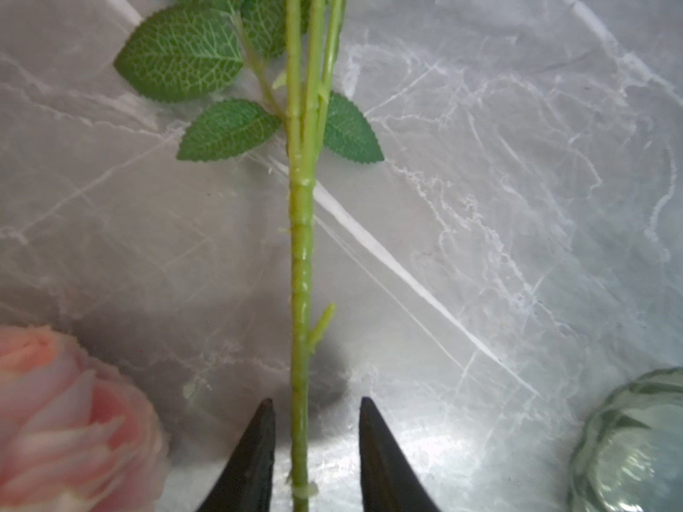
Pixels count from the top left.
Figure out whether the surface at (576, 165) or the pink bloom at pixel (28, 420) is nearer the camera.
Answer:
the pink bloom at pixel (28, 420)
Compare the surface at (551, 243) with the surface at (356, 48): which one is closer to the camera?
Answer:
the surface at (356, 48)
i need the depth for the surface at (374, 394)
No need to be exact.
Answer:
11 centimetres
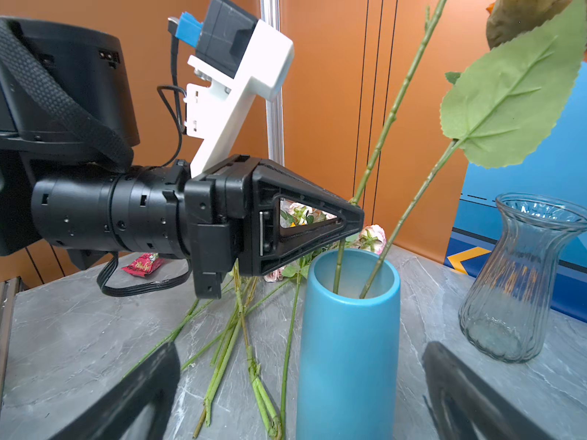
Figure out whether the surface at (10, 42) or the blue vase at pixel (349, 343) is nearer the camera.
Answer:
the surface at (10, 42)
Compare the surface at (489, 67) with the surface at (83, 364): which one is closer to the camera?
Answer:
the surface at (489, 67)
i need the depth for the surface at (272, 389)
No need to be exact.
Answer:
34 centimetres
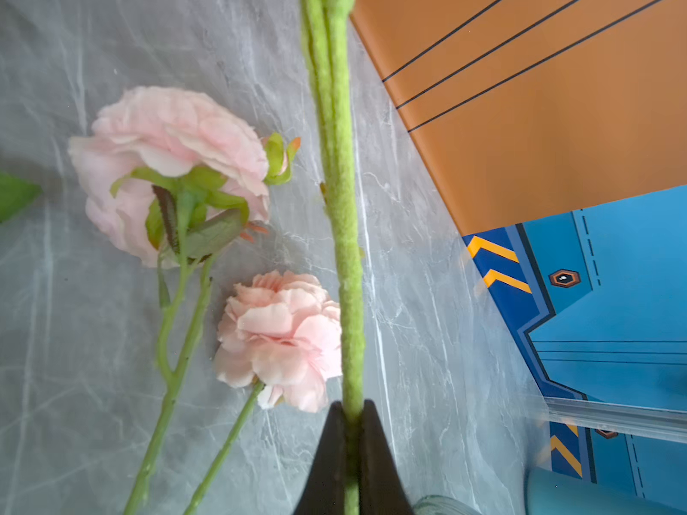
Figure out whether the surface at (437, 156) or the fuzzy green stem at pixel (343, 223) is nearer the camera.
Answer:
the fuzzy green stem at pixel (343, 223)
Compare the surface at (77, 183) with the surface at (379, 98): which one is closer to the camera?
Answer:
the surface at (77, 183)
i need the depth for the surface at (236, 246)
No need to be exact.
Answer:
18 centimetres
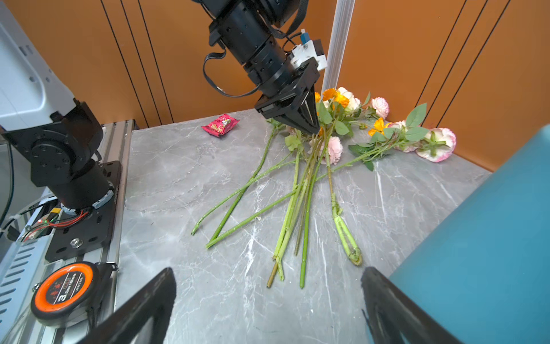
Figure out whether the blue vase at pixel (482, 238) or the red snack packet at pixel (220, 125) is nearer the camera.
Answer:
the blue vase
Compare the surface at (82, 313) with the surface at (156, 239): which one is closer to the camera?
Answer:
the surface at (82, 313)
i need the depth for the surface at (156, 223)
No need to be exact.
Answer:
30 centimetres
